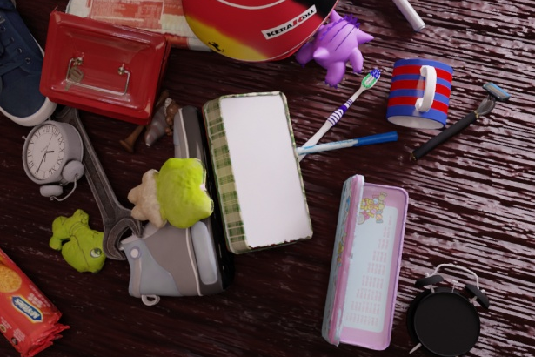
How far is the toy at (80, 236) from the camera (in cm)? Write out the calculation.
Edges: (79, 208), (79, 272)
Actual size across the view ≈ 8.9 cm
Apparent size = 272 − 208 = 64 px
Focal length ≈ 800 px
Distance from the camera = focal length × actual size ÷ apparent size = 800 × 8.9 ÷ 64 = 111.2 cm
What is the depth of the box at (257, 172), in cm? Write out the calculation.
Edges: (240, 94), (270, 247)
Actual size across the view ≈ 20.6 cm
Apparent size = √((270 − 240)² + (247 − 94)²) = 156 px
Distance from the camera = focal length × actual size ÷ apparent size = 800 × 20.6 ÷ 156 = 105.6 cm
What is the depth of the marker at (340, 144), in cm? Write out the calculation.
Edges: (295, 151), (398, 135)
Actual size across the view ≈ 14.0 cm
Apparent size = √((398 − 295)² + (151 − 135)²) = 104 px
Distance from the camera = focal length × actual size ÷ apparent size = 800 × 14.0 ÷ 104 = 107.7 cm
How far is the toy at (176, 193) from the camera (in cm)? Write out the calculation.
Edges: (127, 198), (211, 198)
Actual size across the view ≈ 10.7 cm
Apparent size = 211 − 127 = 84 px
Distance from the camera = focal length × actual size ÷ apparent size = 800 × 10.7 ÷ 84 = 101.9 cm
